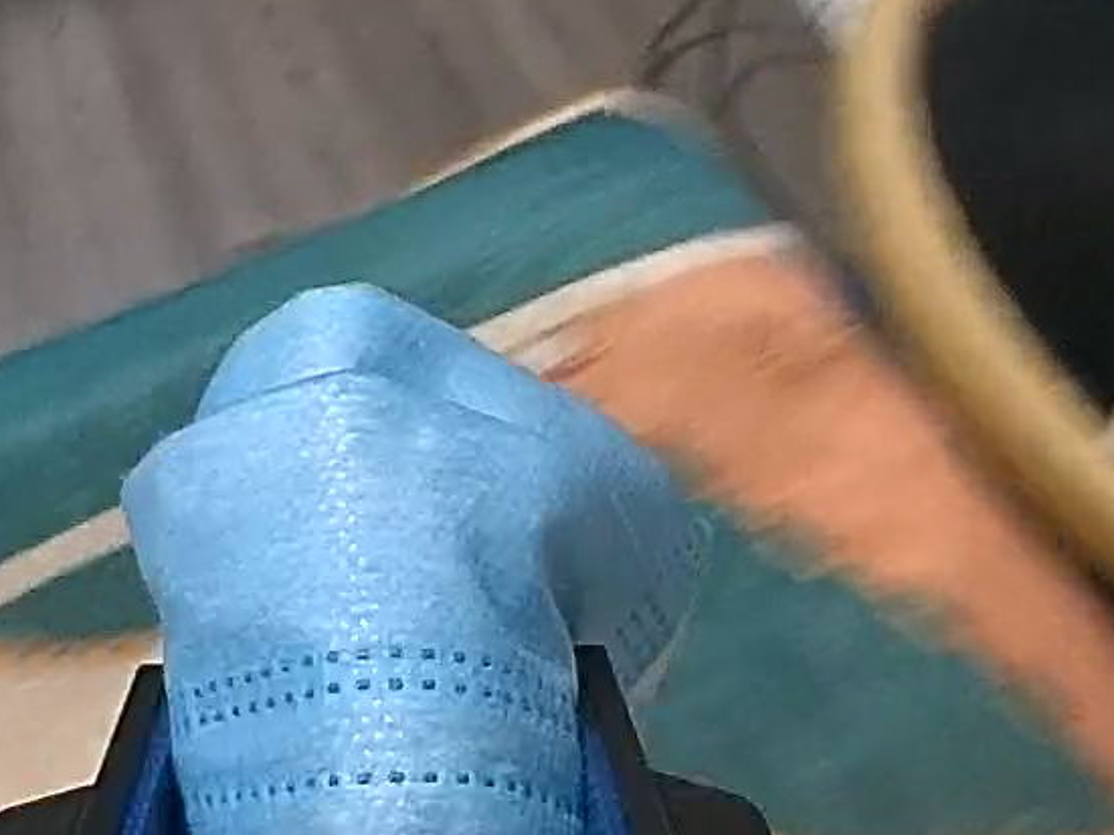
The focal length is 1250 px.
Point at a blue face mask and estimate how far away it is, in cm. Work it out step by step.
Position in the image: (383, 528)
Opposite edges: (131, 535), (576, 709)
Span in pixels = √((576 − 131)² + (709 − 535)²) = 478 px
Real span ≈ 4.3 cm
Depth = focal length × real span ÷ span in pixels = 1250 × 4.3 ÷ 478 = 11.2 cm
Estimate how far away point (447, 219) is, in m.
0.260
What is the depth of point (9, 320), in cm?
56.0
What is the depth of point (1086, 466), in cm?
21.3
